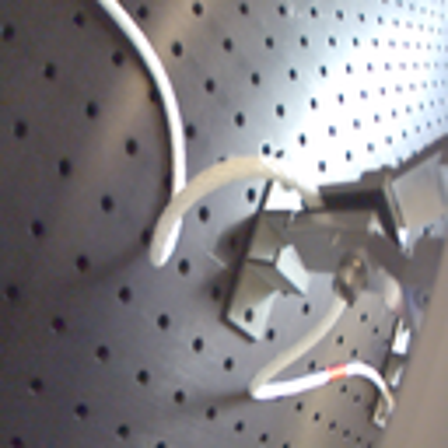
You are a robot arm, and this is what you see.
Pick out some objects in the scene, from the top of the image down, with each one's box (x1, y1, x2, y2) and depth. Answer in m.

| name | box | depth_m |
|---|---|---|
| white cable | [98, 0, 186, 242] | 0.185 |
| gray metal bracket | [228, 182, 308, 340] | 0.202 |
| gray metal bracket | [371, 318, 410, 427] | 0.325 |
| white cable | [252, 360, 396, 413] | 0.234 |

